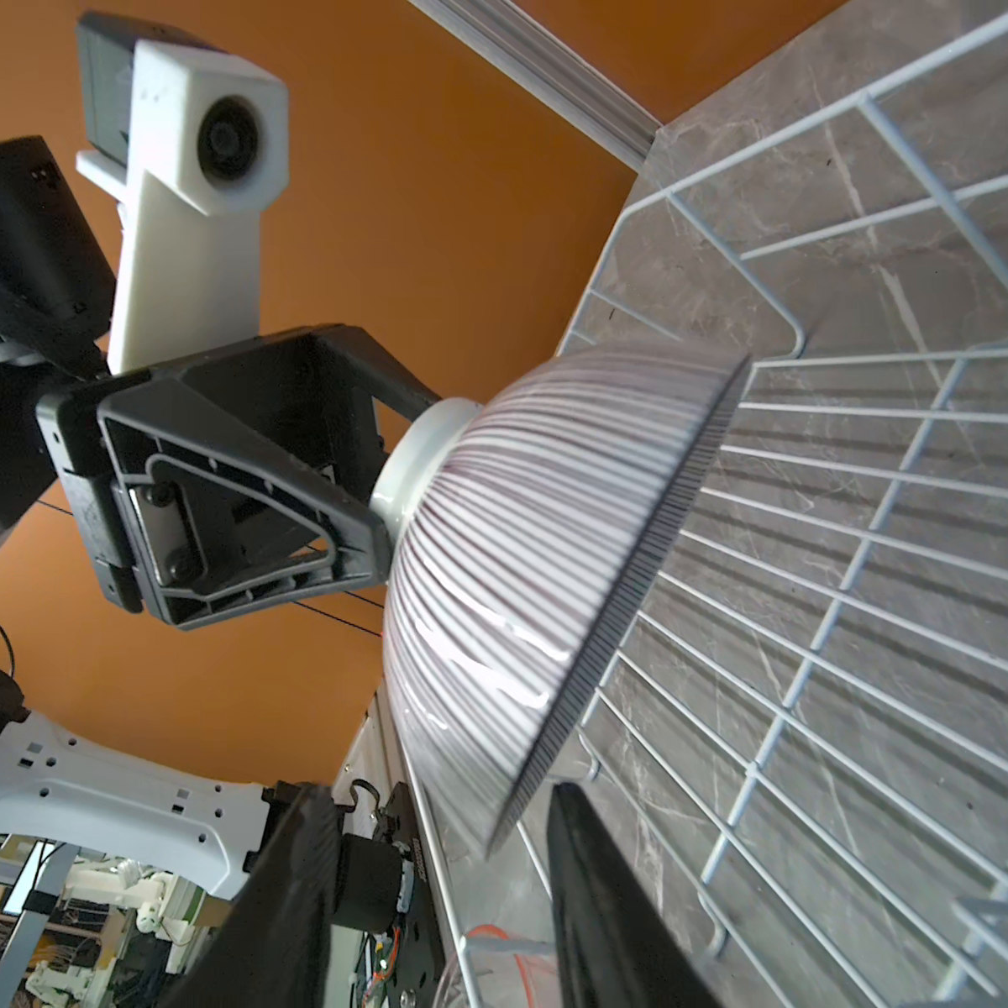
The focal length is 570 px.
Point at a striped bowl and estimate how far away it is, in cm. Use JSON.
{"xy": [544, 516], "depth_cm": 8.4}
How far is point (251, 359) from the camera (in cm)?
17.6
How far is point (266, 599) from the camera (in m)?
0.151
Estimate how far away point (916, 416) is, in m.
0.246
